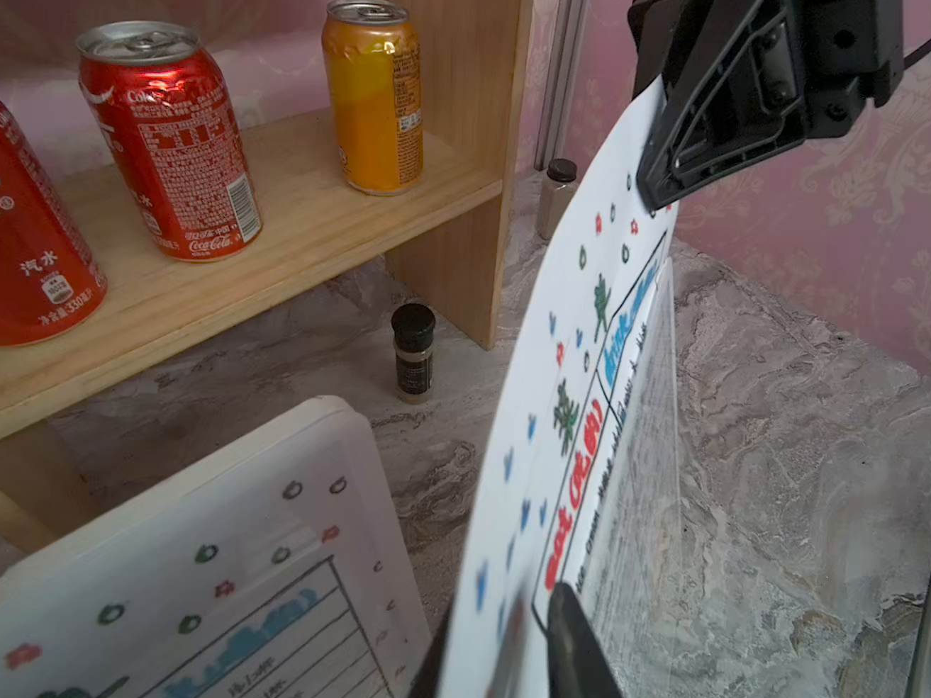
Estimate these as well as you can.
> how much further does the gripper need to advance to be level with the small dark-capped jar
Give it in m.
0.342 m
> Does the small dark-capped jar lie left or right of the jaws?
left
